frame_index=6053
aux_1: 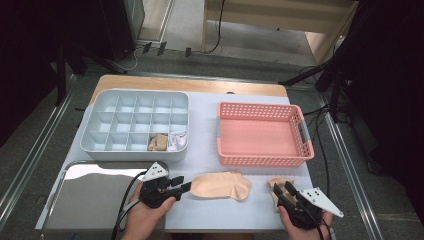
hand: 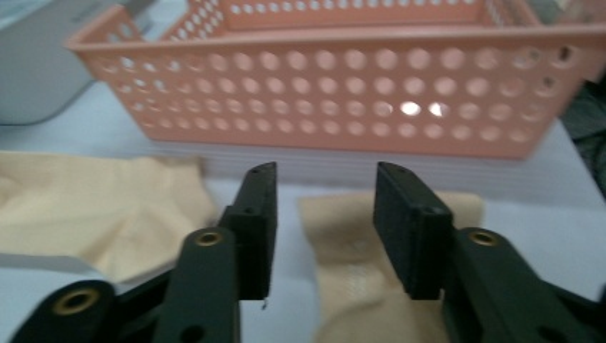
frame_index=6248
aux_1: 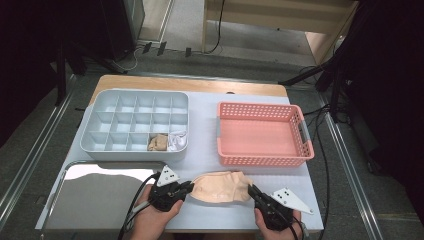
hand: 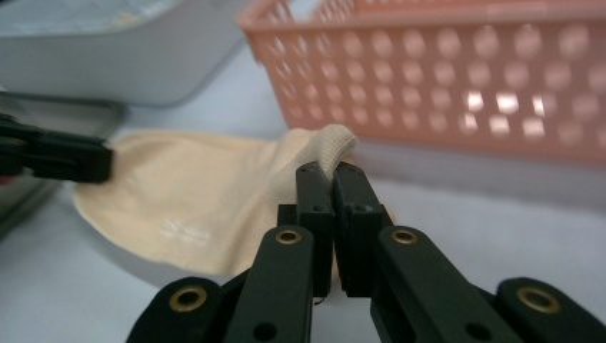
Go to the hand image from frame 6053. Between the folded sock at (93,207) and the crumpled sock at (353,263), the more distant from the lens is the folded sock.
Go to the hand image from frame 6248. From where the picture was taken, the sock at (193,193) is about 0.190 meters away.
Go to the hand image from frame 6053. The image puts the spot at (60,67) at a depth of 0.284 meters.
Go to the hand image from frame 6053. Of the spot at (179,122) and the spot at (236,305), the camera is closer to the spot at (236,305).
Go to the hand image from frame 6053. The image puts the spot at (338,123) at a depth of 0.190 meters.
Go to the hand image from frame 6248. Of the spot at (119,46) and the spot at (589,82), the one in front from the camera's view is the spot at (589,82).
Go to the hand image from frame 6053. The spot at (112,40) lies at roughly 0.213 meters from the camera.
